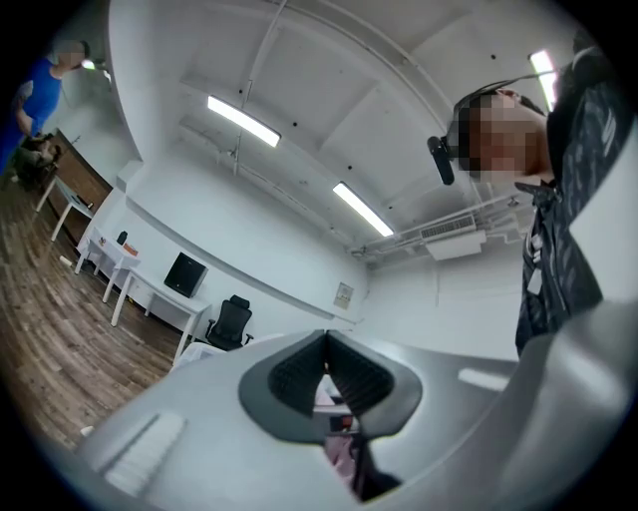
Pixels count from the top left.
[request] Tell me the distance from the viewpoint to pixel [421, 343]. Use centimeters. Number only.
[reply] 202
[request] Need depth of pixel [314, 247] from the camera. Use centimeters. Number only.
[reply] 320
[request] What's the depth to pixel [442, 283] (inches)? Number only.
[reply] 90
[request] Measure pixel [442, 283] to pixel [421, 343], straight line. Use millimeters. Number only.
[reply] 1120
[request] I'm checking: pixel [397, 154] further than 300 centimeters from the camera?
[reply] no
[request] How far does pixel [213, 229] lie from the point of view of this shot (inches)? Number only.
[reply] 89
